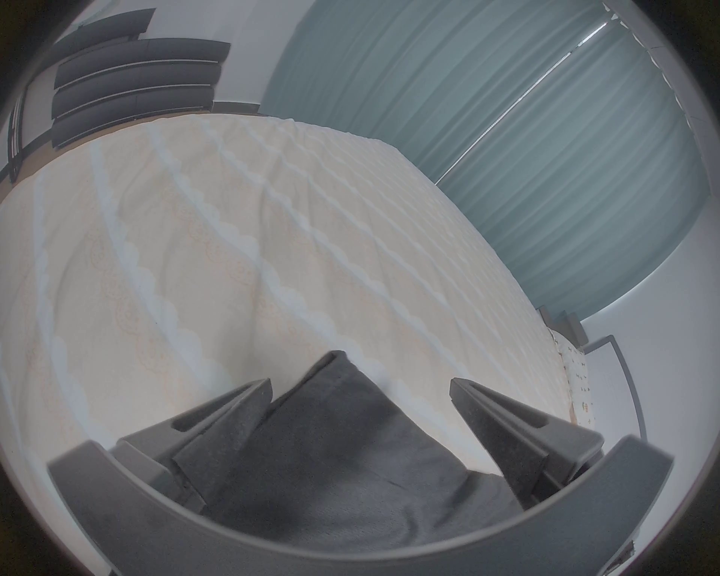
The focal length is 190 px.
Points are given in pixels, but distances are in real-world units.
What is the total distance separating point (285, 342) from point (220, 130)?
0.997 ft

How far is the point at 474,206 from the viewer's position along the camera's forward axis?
3.656 ft

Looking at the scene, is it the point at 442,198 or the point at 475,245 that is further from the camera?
the point at 442,198

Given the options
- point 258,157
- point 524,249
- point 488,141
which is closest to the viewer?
point 258,157

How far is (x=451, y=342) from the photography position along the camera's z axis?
223 mm

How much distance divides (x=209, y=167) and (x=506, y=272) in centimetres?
111.4

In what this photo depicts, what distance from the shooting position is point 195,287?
10.2 centimetres

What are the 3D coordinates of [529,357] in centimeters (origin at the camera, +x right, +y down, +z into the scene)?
(47.4, 19.4, 41.4)

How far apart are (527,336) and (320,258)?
0.699 m

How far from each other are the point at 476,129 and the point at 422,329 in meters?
1.337

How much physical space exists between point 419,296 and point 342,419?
0.169m

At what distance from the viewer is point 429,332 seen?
20.8cm

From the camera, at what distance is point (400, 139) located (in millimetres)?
1079

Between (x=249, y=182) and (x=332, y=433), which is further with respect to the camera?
(x=249, y=182)

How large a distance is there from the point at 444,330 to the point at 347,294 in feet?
0.453

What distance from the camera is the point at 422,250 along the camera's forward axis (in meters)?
0.313

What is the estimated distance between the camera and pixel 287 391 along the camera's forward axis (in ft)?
0.337

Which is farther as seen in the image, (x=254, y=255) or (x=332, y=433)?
(x=254, y=255)

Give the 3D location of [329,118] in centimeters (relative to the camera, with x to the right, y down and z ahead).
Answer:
(-22.5, -127.6, 117.2)

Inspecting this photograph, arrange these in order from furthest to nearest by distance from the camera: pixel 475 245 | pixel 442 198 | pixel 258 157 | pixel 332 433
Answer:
pixel 442 198
pixel 475 245
pixel 258 157
pixel 332 433

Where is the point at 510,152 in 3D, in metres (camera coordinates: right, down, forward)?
(0.906, -0.807, 0.827)

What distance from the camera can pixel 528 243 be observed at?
3.475 ft

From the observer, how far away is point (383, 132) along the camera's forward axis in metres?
1.092
